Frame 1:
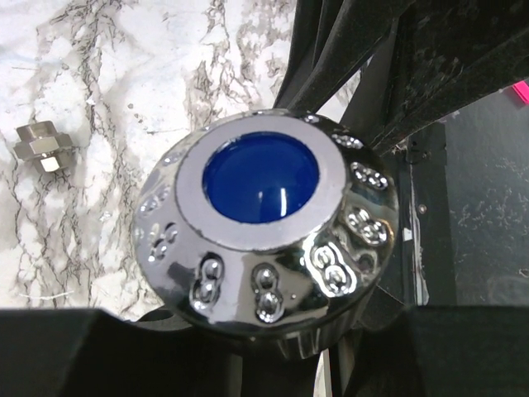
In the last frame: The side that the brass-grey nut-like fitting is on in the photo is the left.
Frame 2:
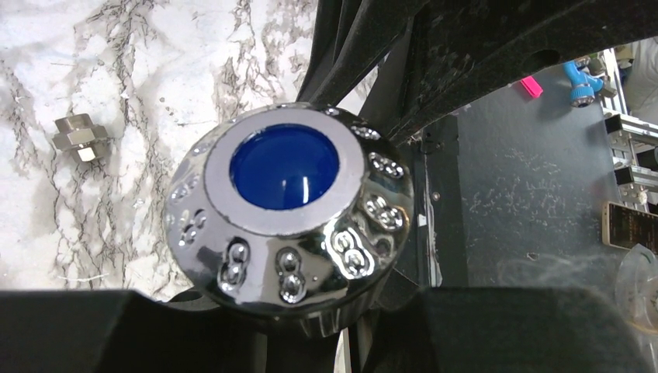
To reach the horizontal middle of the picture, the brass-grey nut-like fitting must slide right.
